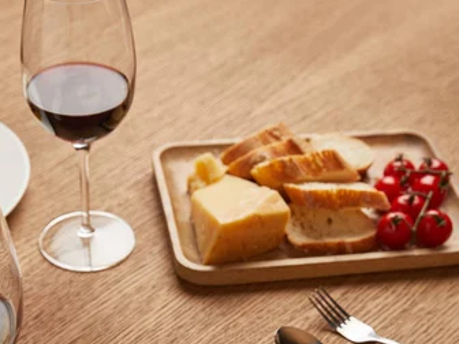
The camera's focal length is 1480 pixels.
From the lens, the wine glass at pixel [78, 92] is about 109.7 centimetres away.
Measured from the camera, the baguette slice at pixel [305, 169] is 122.7 centimetres away.
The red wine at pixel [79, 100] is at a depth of 109.4 centimetres.
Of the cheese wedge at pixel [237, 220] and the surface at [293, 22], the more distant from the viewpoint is the surface at [293, 22].
